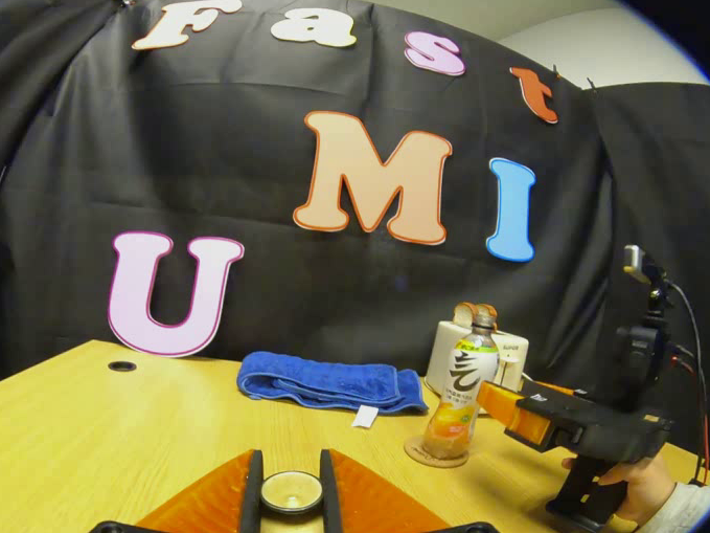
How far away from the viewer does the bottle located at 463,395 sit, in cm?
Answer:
Close to 37.3 centimeters.
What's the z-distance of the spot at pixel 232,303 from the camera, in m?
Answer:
Roughly 0.752 meters from the viewpoint.
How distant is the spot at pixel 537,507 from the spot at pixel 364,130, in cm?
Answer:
Best guess: 90.6 centimeters.
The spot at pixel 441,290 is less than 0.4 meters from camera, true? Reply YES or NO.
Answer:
NO
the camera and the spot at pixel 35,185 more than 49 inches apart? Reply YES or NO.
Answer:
NO
